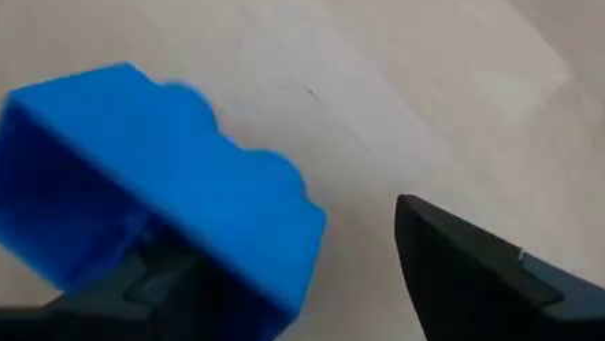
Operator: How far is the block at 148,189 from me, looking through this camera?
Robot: 8.1 cm.
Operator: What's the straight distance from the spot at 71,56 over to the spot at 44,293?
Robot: 7.5 cm.
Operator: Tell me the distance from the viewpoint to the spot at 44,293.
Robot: 13.6 cm.
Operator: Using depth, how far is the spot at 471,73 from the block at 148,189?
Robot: 11.2 cm.
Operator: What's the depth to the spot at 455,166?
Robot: 14.6 cm.
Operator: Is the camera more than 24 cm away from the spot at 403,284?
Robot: No.
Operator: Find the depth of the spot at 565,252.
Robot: 14.9 cm.
